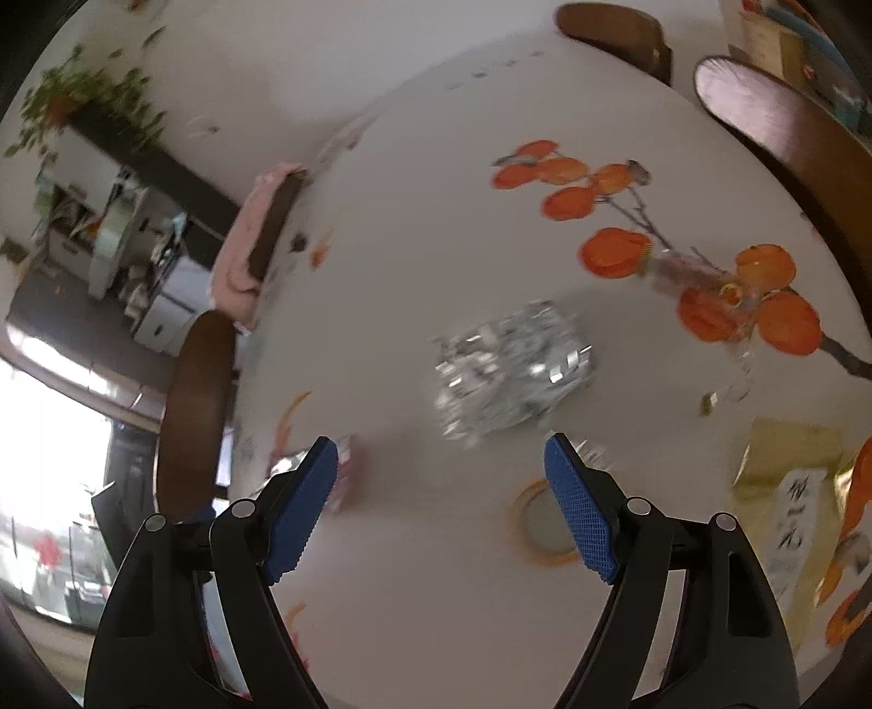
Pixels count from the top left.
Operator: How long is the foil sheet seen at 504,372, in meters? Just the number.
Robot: 0.125
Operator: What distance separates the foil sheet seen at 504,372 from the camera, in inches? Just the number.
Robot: 9.9
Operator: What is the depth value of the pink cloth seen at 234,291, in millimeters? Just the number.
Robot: 596
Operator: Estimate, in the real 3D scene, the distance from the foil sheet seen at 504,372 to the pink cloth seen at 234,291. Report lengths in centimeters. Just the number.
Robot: 61.1
